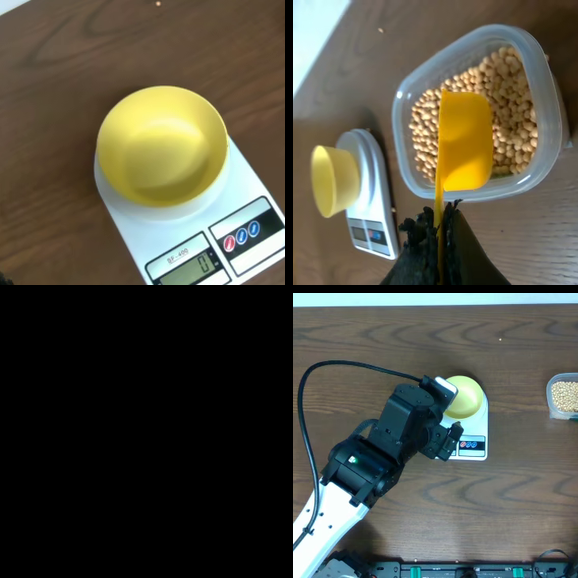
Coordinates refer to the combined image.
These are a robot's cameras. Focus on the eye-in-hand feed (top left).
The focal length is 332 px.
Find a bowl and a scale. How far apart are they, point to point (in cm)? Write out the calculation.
Bowl: pixel (162, 145), depth ≈ 33.9 cm
Scale: pixel (193, 263), depth ≈ 32.4 cm
Offset across the image ≈ 12.0 cm
Depth offset = 33.9 - 32.4 = 1.5 cm
Distance = √(offset across the image² + depth offset²) = √(12.0² + 1.5²) = 12.1 cm
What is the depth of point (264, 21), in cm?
44.4
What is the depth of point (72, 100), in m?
0.42
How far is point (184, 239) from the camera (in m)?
0.33
